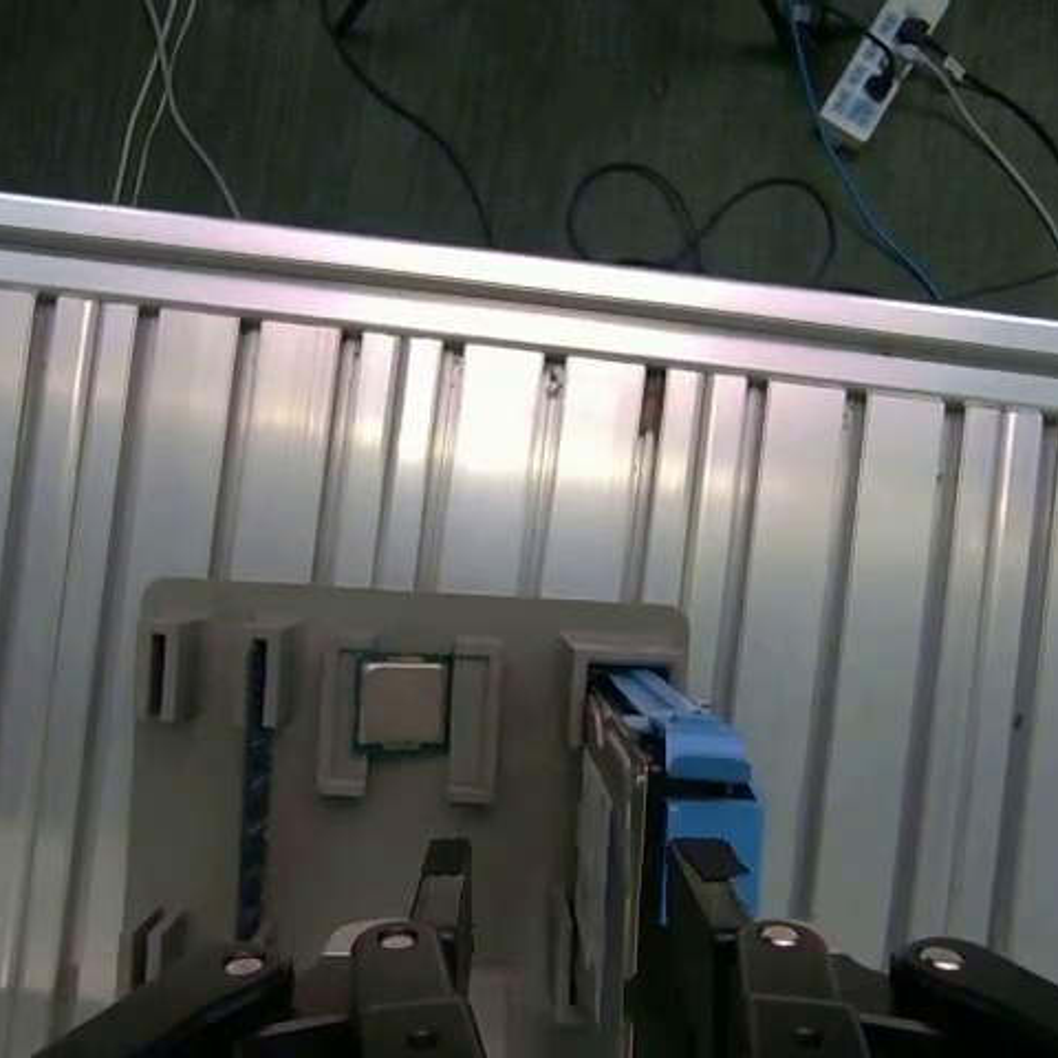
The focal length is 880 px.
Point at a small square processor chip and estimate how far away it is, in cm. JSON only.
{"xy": [404, 702], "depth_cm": 32.0}
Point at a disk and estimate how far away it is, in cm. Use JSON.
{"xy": [618, 818], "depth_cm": 20.8}
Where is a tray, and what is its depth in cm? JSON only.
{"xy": [483, 629], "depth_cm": 33.0}
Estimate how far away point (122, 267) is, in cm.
34.0
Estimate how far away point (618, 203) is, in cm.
120.0
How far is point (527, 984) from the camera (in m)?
0.33
